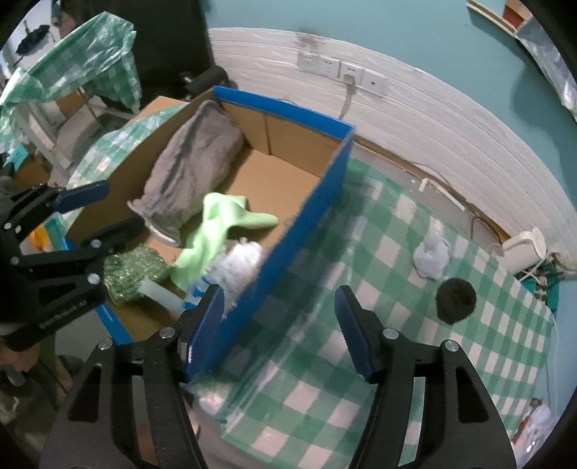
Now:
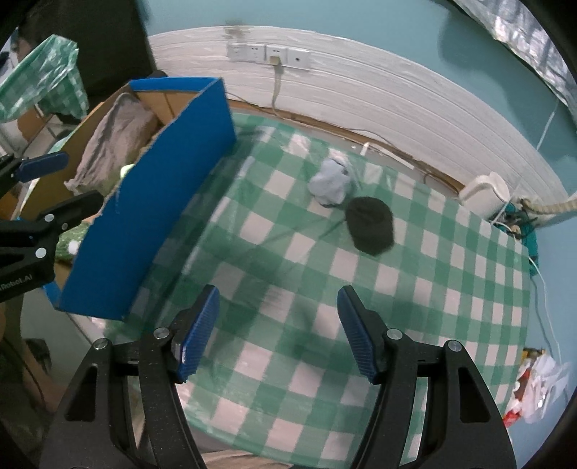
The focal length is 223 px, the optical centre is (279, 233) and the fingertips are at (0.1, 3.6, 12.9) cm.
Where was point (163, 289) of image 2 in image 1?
[267, 352]
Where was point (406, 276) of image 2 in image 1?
[466, 341]
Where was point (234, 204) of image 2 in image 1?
[348, 271]
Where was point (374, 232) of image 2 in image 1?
[459, 309]
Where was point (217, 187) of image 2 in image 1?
[329, 247]
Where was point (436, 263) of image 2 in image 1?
[488, 330]
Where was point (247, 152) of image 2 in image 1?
[357, 208]
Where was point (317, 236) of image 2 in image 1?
[413, 307]
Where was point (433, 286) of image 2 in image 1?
[482, 349]
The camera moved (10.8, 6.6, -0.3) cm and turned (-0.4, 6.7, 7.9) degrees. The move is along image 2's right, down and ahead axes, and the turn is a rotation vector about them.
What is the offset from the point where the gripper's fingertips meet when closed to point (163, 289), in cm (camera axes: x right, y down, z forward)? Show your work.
In image 1: (267, 352)
Lens distortion: too large to triangulate
Depth by eye ~ 21.6 cm
Right of the camera ~ -12.6 cm
Down from the camera ~ 6.2 cm
Offset = (right, down, depth) - fingertips = (-12.6, 6.2, 21.6) - (0.1, 3.6, 12.9) = (-12.7, 2.6, 8.7) cm
If I closed now, would that point be between the fingertips? no
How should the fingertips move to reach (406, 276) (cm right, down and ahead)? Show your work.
In image 1: (466, 341)
Lens distortion: too large to triangulate
Depth by eye ~ 24.7 cm
Right of the camera ~ 16.2 cm
Down from the camera ~ 5.4 cm
Offset = (right, down, depth) - fingertips = (16.2, 5.4, 24.7) - (0.1, 3.6, 12.9) = (16.1, 1.8, 11.8) cm
If I closed now, would that point be between the fingertips? no
